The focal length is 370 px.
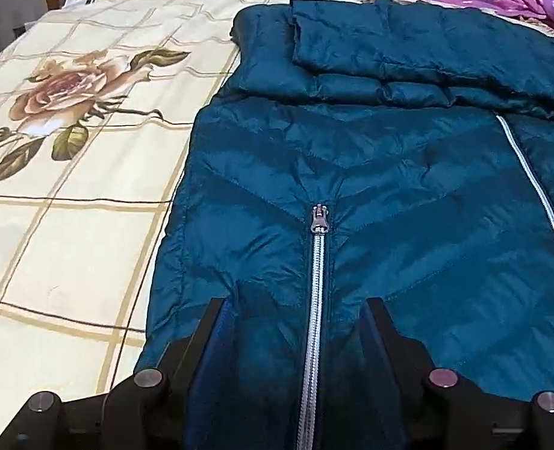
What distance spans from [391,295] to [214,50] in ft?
1.229

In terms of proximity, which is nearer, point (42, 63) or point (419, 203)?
point (419, 203)

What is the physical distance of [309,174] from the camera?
9.54 inches

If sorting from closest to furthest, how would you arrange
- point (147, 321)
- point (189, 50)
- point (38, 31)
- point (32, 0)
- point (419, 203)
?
point (147, 321) → point (419, 203) → point (189, 50) → point (38, 31) → point (32, 0)

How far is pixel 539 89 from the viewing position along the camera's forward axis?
0.273 metres

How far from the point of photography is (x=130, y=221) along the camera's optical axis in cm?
24.4

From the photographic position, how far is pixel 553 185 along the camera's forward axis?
235 millimetres

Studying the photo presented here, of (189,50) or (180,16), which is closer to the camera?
(189,50)

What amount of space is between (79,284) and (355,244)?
0.174 m

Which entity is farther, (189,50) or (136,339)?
(189,50)

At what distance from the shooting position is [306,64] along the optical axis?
11.48 inches

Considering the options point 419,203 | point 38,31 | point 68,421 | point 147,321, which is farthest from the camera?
point 38,31

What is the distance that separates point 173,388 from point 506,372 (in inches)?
5.81

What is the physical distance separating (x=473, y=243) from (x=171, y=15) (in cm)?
56.4

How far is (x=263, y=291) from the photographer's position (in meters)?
0.191

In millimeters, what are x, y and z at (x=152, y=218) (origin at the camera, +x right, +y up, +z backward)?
(-86, 4, -246)

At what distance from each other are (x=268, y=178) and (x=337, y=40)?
0.162 meters

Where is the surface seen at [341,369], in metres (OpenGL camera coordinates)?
(0.028, -0.065, -0.155)

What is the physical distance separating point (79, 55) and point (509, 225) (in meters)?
0.564

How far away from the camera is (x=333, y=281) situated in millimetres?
193

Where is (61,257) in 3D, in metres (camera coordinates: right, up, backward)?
(-0.150, -0.024, -0.225)

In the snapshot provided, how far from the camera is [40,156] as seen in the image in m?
0.298

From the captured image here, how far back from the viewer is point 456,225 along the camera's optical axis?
20.4 cm
